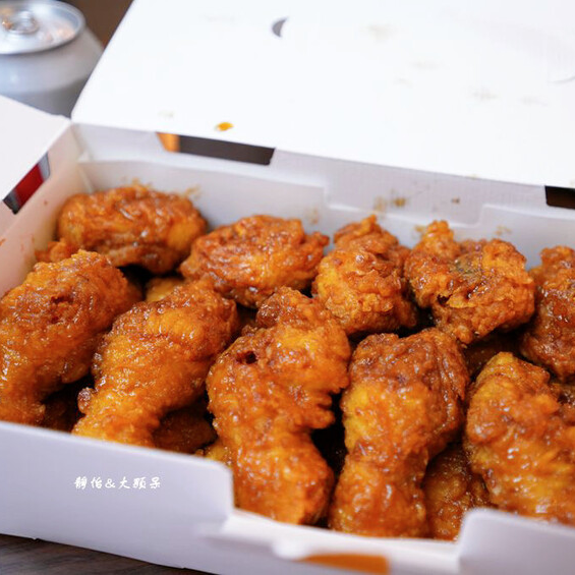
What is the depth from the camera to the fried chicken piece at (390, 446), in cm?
24.2
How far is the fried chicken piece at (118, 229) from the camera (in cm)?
31.1
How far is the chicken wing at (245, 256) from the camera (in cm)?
29.8
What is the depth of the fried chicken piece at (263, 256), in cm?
29.8
